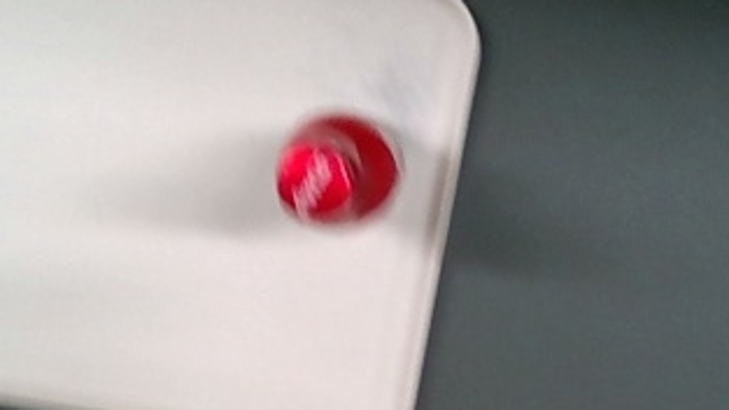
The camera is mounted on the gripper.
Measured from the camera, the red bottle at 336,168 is 31 cm away.
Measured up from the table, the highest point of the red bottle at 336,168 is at 18 cm.
